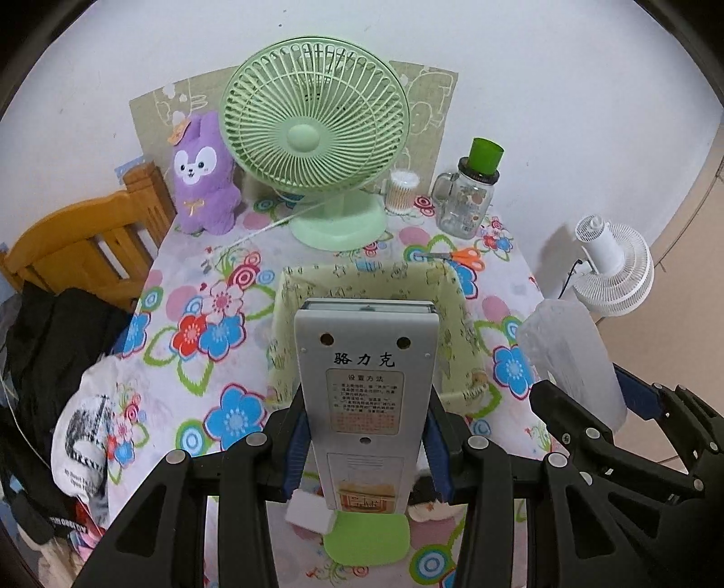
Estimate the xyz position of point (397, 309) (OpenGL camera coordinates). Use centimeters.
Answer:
(1.0, 0.2, -8.4)

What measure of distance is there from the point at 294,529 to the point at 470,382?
249 mm

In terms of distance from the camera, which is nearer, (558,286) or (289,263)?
(289,263)

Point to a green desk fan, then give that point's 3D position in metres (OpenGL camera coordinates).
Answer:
(315, 136), at (-0.051, 0.185, -0.240)

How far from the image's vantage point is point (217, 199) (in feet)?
1.320

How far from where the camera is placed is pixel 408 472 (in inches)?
4.08

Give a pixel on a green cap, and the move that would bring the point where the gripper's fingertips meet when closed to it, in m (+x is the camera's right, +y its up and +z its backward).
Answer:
(486,157), offset (0.190, 0.283, -0.223)

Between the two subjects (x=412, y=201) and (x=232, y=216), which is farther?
(x=412, y=201)

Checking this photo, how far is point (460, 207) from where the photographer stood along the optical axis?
43.6 cm

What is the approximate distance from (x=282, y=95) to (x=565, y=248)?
95.4cm

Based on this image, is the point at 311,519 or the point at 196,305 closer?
the point at 311,519

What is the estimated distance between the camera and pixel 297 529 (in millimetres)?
233

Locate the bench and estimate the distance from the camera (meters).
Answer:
(217, 362), 0.329 meters

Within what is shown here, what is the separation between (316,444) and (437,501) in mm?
239

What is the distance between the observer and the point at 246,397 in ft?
1.016

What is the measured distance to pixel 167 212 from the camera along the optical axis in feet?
1.488

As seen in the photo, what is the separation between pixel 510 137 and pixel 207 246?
2.123 ft

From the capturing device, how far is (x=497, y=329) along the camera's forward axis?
1.284 feet

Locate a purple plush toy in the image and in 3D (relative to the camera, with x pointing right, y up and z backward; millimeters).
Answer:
[204,177], at (-269, 232, -366)

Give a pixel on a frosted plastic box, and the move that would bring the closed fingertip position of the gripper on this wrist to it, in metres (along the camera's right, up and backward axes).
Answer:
(566, 358), offset (0.101, 0.014, 0.019)

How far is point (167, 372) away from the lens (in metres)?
0.311

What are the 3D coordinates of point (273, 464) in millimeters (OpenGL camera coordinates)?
(-26, -43, -69)

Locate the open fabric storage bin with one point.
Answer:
[362, 274]
